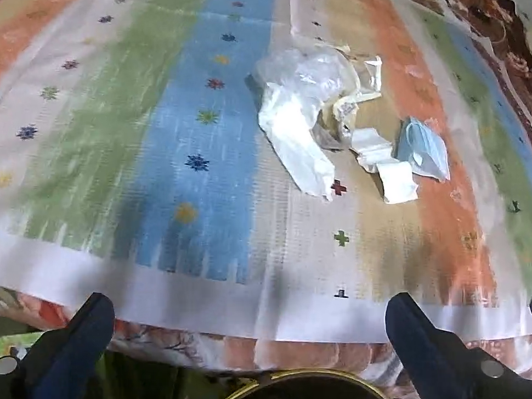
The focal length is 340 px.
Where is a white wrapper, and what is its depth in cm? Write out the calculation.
Location: (299, 150)
Edges: (266, 84), (322, 198)
Size in pixels = √((322 - 266)² + (198 - 84)²) = 127 px
Real size ≈ 12.8 cm
Distance = focal length × real size / size in pixels = 340 × 12.8 / 127 = 34.3 cm
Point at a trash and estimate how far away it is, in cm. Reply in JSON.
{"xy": [332, 117], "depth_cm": 35.6}
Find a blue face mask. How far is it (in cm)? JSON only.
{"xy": [425, 155], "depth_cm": 35.9}
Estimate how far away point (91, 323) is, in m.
0.093
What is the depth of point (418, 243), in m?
0.334
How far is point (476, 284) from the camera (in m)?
0.325
